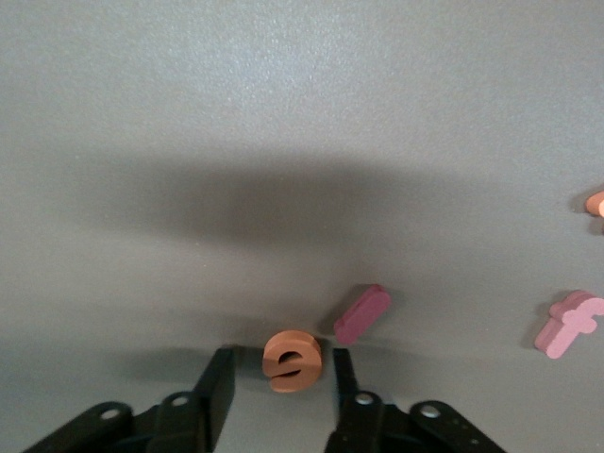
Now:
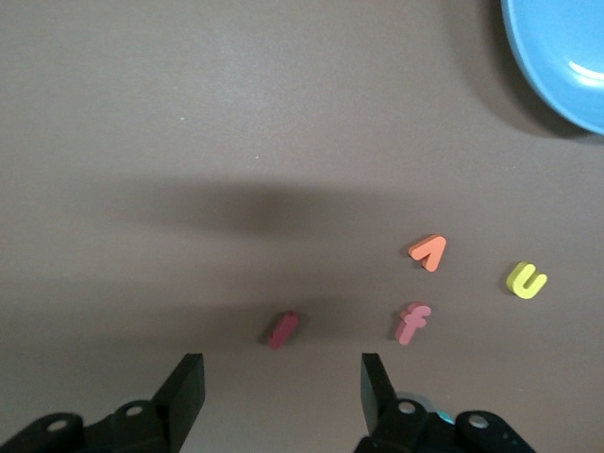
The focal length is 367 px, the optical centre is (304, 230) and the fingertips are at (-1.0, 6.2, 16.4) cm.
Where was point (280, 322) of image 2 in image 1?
[359, 300]
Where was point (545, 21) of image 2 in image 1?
out of view
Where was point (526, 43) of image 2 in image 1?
out of view
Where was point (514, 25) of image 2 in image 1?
out of view
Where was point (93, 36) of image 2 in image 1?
out of view
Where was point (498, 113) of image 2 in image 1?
out of view
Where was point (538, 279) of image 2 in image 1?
out of view
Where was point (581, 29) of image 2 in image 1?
out of view
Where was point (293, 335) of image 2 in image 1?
[376, 324]
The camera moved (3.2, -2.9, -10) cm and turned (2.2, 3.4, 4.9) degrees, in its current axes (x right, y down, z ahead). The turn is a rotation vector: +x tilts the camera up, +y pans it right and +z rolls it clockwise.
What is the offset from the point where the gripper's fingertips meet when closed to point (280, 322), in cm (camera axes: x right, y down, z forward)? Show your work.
Match in image 1: (359, 300)
Lens distortion: small
Without the rotation = (359, 300) rotated by (-2.2, -3.4, -4.9) degrees = (344, 310)
Parallax in x = 344 − 280 = 64 px
Pixels from centre = 344 − 304 = 40 px
Depth = (focal length × move right − pixels from centre × move ahead) / parallax = (367 × 3.2 − 40 × (-10)) / 64 = (1174.4 − (-400)) / 64 = 1574.4 / 64 = 24.6 cm
Right of the camera = (x − centre x) × depth / focal length = (280 − 304) × 24.6 / 367 = -1.6 cm
Down from the camera = (y − centre y) × depth / focal length = (322 − 230) × 24.6 / 367 = 6.2 cm
Offset = (right, down, depth) − fingertips = (-1.6, 6.2, 24.6) − (-1.0, 6.2, 16.4) = (-0.6, 0.0, 8.2) cm
Between the fingers? no
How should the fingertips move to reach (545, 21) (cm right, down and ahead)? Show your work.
Match in image 1: out of view, so can't triangulate
Depth ≈ 21.8 cm
Right of the camera ≈ 14.4 cm
Down from the camera ≈ -12.6 cm
Offset = (right, down, depth) − fingertips = (14.4, -12.6, 21.8) − (-1.0, 6.2, 16.4) = (15.4, -18.8, 5.4) cm
Between the fingers? no
